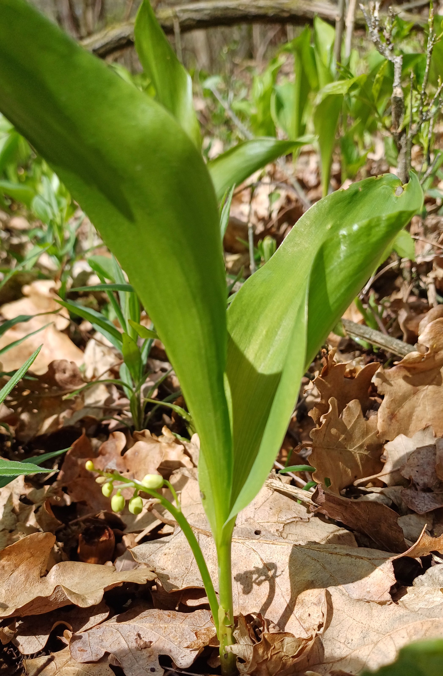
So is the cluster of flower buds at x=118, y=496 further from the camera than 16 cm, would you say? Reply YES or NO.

YES

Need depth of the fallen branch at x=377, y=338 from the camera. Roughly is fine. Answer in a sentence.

It's 39 cm away.

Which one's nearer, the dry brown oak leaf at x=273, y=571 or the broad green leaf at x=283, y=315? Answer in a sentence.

That's the broad green leaf.

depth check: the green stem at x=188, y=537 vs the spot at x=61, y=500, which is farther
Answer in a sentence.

That would be the spot at x=61, y=500.

